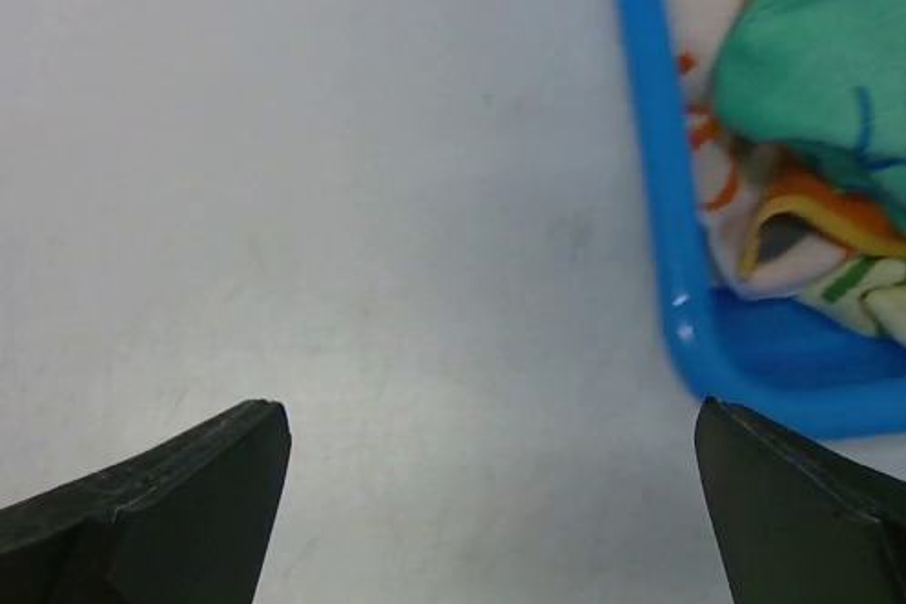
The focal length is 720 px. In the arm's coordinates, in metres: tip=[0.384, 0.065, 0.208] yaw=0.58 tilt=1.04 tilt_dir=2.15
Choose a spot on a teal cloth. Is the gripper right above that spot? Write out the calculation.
Teal cloth: pixel (863, 59)
Going straight down, the gripper lands at: (481, 426)
Offset right in the picture: about 0.160 m
Offset up in the picture: about 0.152 m
Picture right, in the arm's axes = (cos(yaw), sin(yaw)) = (cos(0.58), sin(0.58)) = (0.836, 0.548)
Picture up, in the arm's axes = (-sin(yaw), cos(yaw)) = (-0.548, 0.836)
Move = offset right * picture right + offset up * picture up = 0.160 * (0.836, 0.548) + 0.152 * (-0.548, 0.836) = (0.050, 0.215) m
Target = tip + move = (0.384, 0.065) + (0.050, 0.215) = (0.434, 0.280) m
Length of the move = sqrt(0.050^2 + 0.215^2) = 0.221 m
Lined up (within 0.02 m)? 0.221 >= 0.02, so no
